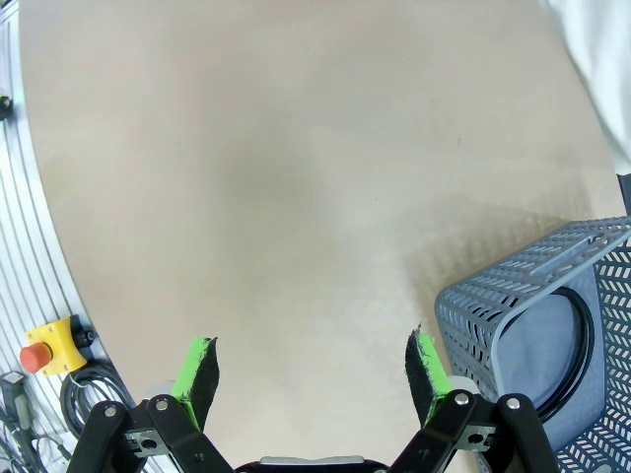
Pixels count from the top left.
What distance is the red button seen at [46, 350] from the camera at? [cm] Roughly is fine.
37
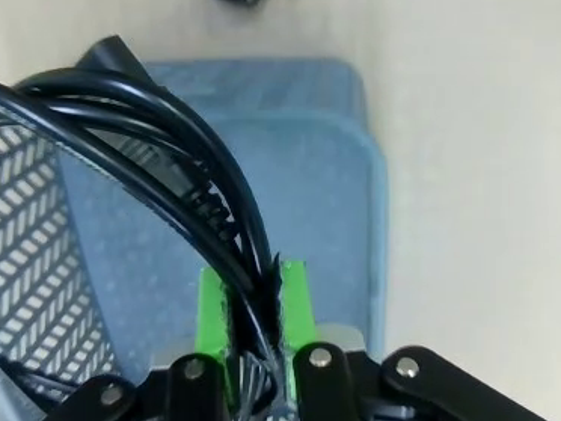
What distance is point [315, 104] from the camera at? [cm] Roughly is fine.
19
